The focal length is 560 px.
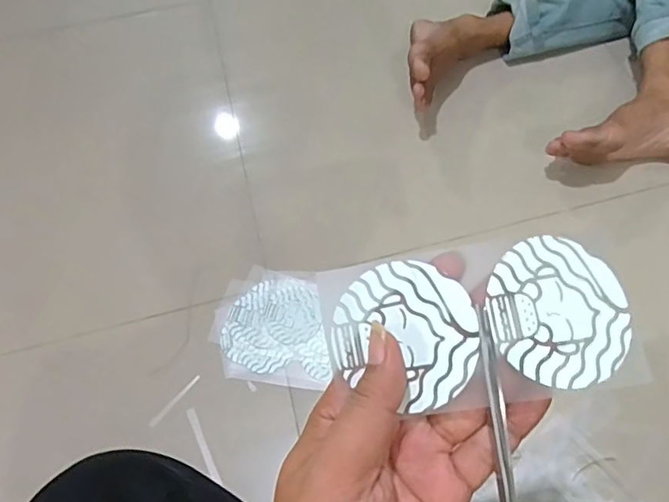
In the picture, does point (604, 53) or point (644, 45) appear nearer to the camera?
point (644, 45)

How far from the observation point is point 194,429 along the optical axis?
1.998ft

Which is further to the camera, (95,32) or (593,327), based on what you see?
(95,32)

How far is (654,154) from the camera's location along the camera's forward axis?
71.5cm

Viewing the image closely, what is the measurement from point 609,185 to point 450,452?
0.589 metres

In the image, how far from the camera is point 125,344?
2.187 feet

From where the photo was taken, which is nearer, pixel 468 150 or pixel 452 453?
pixel 452 453

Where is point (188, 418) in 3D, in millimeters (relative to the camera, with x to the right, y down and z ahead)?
(-159, 183, 616)

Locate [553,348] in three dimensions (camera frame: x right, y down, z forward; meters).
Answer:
(0.095, 0.042, 0.237)

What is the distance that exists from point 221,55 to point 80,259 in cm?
40.7

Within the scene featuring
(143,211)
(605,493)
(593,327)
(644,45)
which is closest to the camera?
(593,327)

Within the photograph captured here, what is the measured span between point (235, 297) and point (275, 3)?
61.9cm

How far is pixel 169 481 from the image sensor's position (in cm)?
38.4

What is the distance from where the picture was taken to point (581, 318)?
24.3 centimetres

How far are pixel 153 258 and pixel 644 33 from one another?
2.708ft

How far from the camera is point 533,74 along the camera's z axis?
0.838 m

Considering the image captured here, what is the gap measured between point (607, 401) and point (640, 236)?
8.41 inches

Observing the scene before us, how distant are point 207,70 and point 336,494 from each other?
859 millimetres

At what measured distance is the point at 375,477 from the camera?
225 millimetres

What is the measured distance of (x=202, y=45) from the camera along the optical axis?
3.119ft

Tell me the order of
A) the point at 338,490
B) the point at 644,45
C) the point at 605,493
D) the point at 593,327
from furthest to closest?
1. the point at 644,45
2. the point at 605,493
3. the point at 593,327
4. the point at 338,490

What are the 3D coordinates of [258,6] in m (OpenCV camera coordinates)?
(-0.138, -0.444, 1.018)

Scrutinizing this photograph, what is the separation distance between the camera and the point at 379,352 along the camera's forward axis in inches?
9.47
